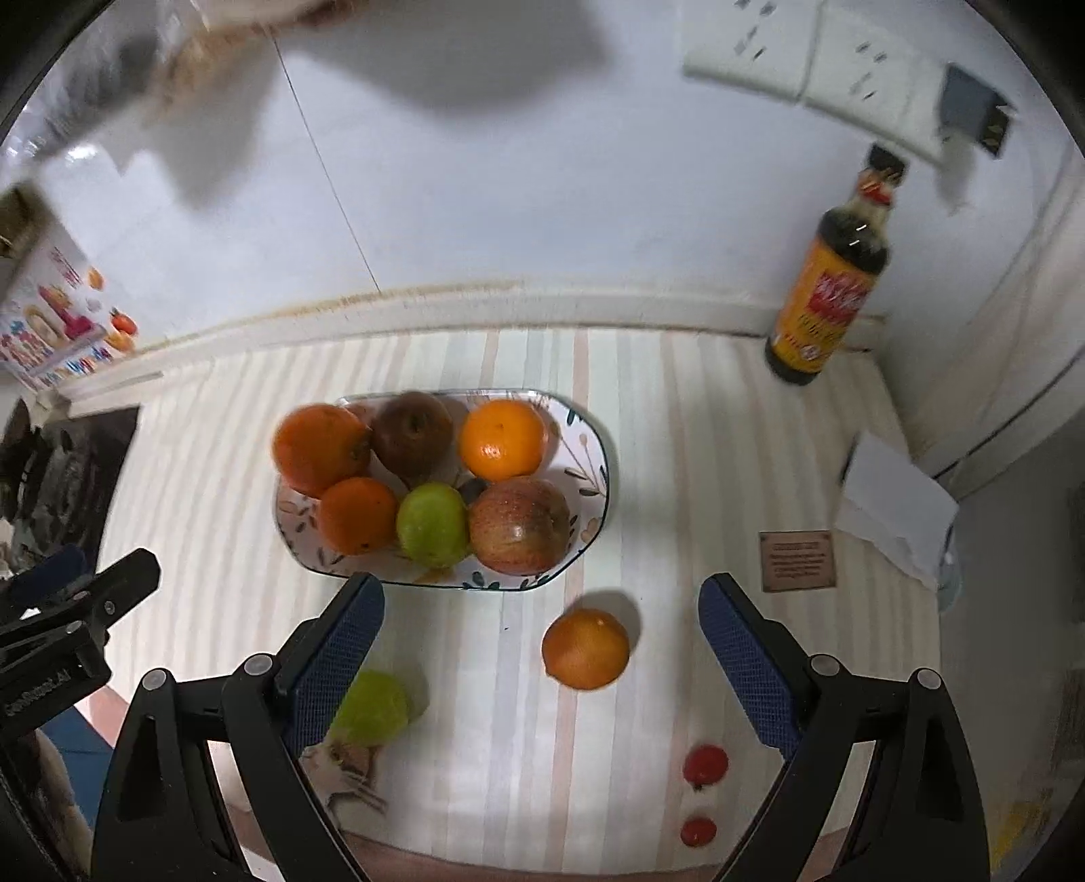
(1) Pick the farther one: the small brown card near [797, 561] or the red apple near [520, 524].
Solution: the small brown card
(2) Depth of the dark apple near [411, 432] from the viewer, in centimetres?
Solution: 28.2 centimetres
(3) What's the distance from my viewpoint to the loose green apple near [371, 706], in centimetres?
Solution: 21.7 centimetres
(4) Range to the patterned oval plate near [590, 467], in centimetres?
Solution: 30.3 centimetres
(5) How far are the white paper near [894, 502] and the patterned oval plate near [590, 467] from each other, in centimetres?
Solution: 27.6 centimetres
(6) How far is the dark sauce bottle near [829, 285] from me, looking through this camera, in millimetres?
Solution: 242 millimetres
